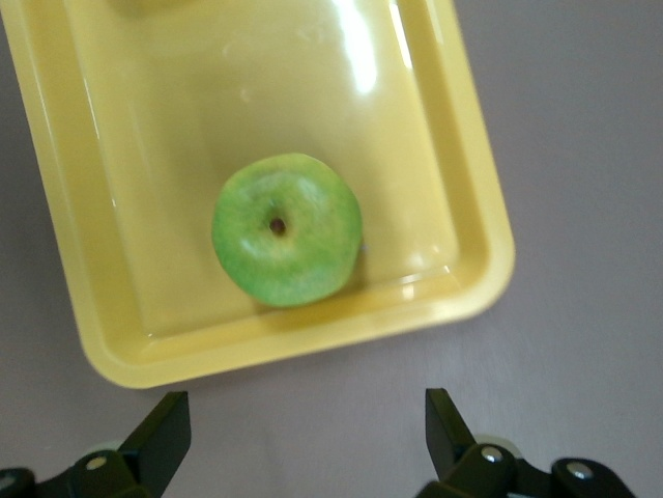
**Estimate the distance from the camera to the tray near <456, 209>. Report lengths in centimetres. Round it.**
25

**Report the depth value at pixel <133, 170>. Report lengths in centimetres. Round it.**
26

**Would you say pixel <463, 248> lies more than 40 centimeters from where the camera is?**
no

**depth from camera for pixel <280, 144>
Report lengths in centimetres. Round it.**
26

